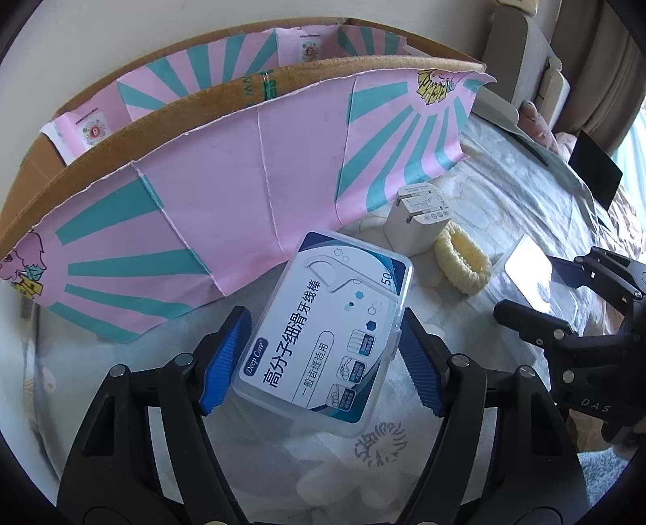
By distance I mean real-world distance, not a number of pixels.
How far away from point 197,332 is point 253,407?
54 millimetres

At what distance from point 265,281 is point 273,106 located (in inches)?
3.93

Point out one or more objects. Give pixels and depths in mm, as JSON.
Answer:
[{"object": "floss-pick box", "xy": [323, 330], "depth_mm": 98}]

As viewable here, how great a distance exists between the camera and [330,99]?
0.281 ft

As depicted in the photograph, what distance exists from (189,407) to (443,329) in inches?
5.51

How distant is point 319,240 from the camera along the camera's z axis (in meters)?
0.118

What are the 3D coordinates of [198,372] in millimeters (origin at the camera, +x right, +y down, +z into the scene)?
(-41, 38, 67)

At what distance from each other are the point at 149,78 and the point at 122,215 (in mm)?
164

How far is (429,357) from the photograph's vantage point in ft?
0.247

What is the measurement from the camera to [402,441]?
0.345ft

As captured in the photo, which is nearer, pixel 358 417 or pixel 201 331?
pixel 358 417

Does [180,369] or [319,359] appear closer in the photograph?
[180,369]

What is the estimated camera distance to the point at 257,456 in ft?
0.327

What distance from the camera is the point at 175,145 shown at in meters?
0.063

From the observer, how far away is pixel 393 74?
8.9cm

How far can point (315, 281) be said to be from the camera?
0.354ft

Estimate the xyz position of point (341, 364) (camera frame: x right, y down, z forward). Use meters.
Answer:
(0.007, 0.043, 0.091)

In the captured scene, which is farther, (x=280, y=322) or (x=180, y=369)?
(x=280, y=322)
